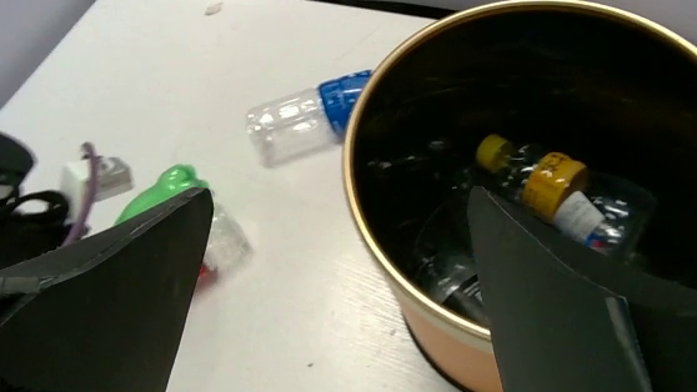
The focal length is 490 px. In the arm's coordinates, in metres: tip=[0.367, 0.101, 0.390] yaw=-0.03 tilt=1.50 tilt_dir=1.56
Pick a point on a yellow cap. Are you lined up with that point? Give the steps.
Yellow cap: at (494, 152)
Where the gripper would land if lowered straight down: (439, 388)
Error right in the image ≈ 0.072 m
Error up in the image ≈ 0.170 m
Image right, in the arm's axes = (cos(yaw), sin(yaw)) = (cos(-0.03), sin(-0.03)) = (1.000, -0.030)
Image up, in the arm's axes = (-sin(yaw), cos(yaw)) = (0.030, 1.000)
Move = error right × image right + error up × image up = 0.072 × (1.000, -0.030) + 0.170 × (0.030, 1.000) = (0.077, 0.168) m
Target = tip + move = (0.367, 0.101) + (0.077, 0.168) = (0.444, 0.269) m
Length of the move = √(0.077² + 0.168²) = 0.185 m
Lined up (within 0.02 m)? 0.185 ≥ 0.02, so no
